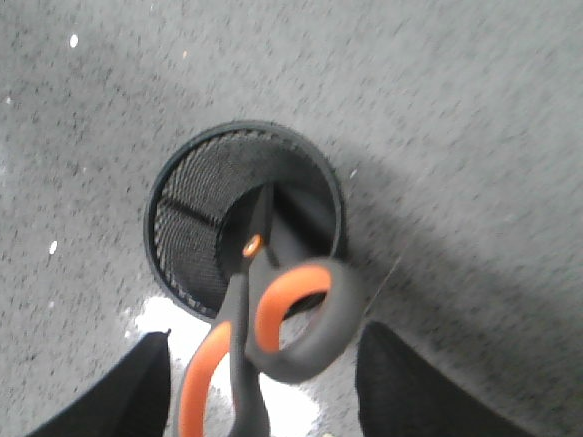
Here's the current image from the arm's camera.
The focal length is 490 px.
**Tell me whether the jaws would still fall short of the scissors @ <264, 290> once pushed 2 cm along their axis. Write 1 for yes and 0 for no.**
1

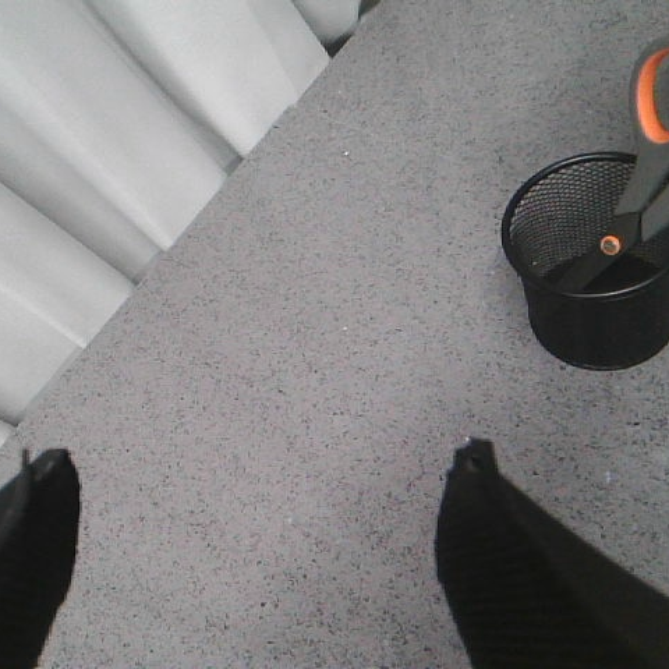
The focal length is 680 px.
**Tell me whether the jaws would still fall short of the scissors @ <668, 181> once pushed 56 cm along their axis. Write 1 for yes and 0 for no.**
0

